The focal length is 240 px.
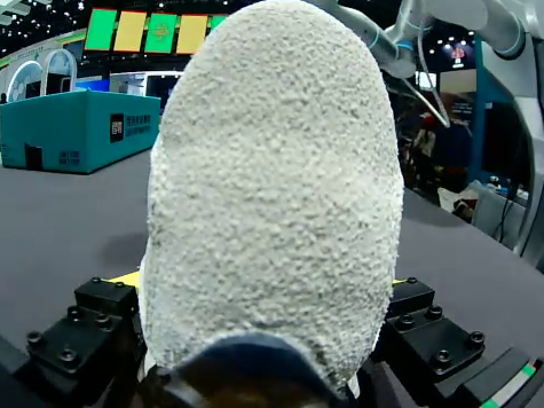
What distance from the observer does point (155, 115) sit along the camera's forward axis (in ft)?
1.90

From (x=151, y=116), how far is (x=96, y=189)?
0.37 m

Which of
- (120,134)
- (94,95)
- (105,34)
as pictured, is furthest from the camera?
(105,34)

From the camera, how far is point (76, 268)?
127 millimetres

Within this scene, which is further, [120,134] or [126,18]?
[126,18]

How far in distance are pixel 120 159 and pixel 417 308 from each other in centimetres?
53.3

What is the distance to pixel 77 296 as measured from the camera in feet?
0.20

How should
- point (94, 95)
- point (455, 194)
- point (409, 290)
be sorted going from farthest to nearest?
point (455, 194), point (94, 95), point (409, 290)

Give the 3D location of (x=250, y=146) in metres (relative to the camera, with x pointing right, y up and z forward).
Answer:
(-0.005, 0.012, 0.051)

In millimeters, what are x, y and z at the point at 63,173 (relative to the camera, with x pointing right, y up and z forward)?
(-362, 43, 304)

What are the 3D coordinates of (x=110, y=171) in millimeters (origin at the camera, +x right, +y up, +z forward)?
(-280, 51, 352)

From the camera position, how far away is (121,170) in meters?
0.37

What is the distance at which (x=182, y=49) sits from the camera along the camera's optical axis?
464.7 centimetres

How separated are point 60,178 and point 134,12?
6.31 m

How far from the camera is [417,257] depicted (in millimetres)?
201

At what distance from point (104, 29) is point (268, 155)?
658.8cm

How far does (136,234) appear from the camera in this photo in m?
0.19

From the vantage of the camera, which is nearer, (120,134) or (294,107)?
(294,107)

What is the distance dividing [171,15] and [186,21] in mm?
428

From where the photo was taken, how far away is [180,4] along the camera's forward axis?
4.09m

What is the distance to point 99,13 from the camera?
3210 millimetres

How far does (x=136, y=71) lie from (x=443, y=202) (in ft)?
20.06

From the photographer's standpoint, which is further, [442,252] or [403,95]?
[403,95]
